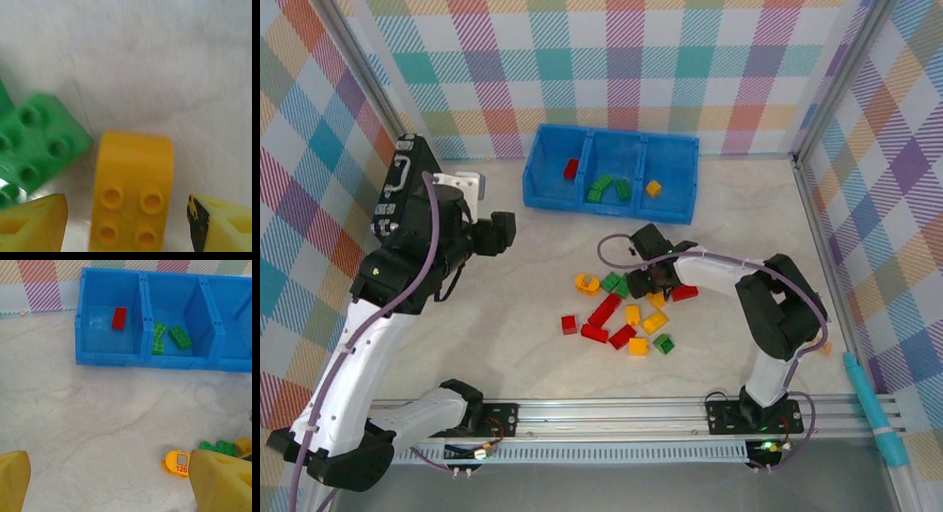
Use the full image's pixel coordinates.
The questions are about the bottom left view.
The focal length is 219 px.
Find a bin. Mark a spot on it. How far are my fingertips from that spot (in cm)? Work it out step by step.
Where the fingertips would meet: at (108, 461), depth ≈ 9.3 cm
Bin: at (177, 359), depth ≈ 48.8 cm
Forward = object depth - fingertip depth = 48.8 - 9.3 = 39.5 cm
Right of the fingertips ≈ 15.6 cm
Down from the fingertips ≈ -8.0 cm
Total distance = √(forward² + right² + down²) = √(39.5² + 15.6² + (-8.0)²) = 43.2 cm
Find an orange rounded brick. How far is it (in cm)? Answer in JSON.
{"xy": [177, 462], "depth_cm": 39.6}
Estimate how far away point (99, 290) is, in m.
0.58
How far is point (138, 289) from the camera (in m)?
0.54
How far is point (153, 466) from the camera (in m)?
0.42
